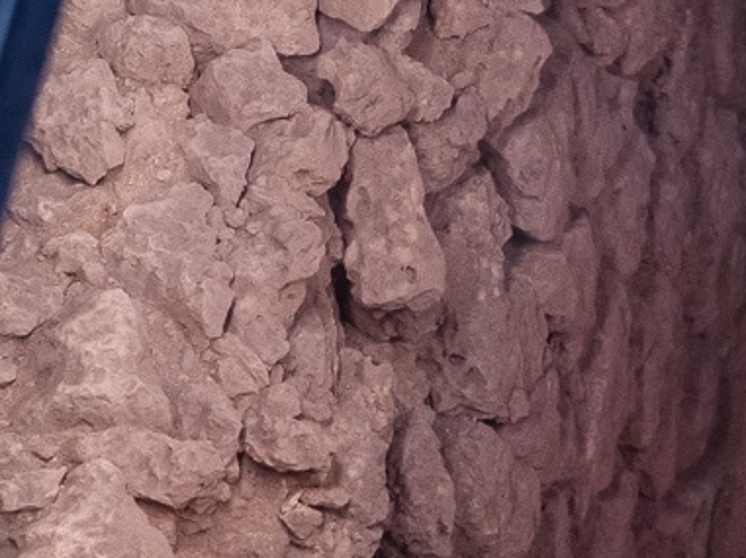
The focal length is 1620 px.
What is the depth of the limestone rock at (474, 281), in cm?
239.8
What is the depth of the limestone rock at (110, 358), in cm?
190.4
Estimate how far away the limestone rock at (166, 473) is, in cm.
191.7
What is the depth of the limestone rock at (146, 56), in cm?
207.6
